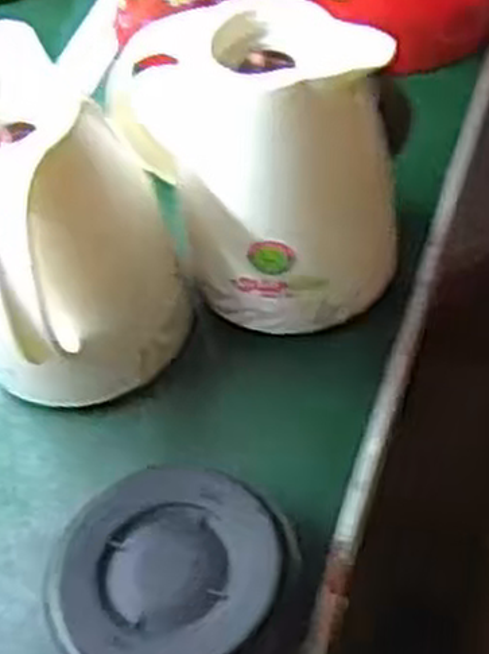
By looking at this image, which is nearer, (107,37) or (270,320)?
(270,320)

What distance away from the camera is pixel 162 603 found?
583 mm

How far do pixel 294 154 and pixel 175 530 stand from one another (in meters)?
0.23

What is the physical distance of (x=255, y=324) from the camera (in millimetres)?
712

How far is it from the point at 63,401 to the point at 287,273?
0.542 feet

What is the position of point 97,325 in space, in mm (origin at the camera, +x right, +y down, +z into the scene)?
(-88, -1, 662)

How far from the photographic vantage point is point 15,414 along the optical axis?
71.3 cm

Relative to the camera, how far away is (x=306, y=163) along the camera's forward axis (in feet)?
2.09

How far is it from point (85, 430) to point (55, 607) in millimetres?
151

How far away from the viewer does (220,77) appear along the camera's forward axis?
2.071 feet

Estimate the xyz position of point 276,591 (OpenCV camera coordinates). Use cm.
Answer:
(1.8, 14.4, 58.6)

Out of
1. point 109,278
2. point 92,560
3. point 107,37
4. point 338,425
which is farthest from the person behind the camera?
point 107,37

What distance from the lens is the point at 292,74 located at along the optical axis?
2.026ft

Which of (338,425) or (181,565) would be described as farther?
(338,425)

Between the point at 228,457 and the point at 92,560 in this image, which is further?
the point at 228,457

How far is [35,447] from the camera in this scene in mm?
701

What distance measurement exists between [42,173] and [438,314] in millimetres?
646

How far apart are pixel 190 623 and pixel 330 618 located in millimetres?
85

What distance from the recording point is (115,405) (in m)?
0.72

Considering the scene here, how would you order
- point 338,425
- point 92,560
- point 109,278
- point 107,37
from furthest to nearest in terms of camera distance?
point 107,37, point 338,425, point 109,278, point 92,560

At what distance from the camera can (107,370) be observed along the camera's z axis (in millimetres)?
688

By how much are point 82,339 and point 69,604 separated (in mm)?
160

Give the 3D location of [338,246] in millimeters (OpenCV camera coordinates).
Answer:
(60, -51, 683)
